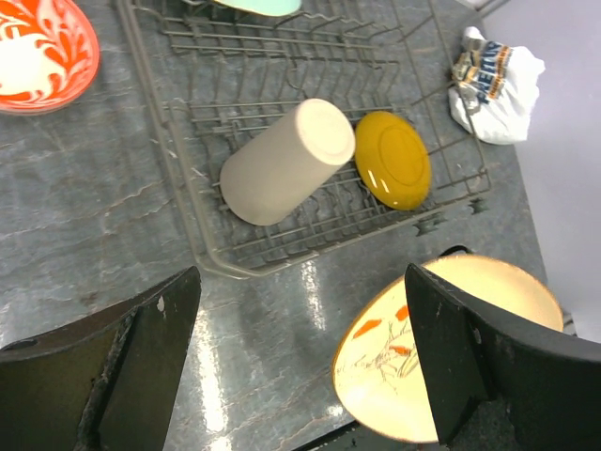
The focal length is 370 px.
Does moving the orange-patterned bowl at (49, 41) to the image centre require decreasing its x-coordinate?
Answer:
no
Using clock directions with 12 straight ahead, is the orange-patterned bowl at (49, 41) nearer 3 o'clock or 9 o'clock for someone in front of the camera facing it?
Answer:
3 o'clock
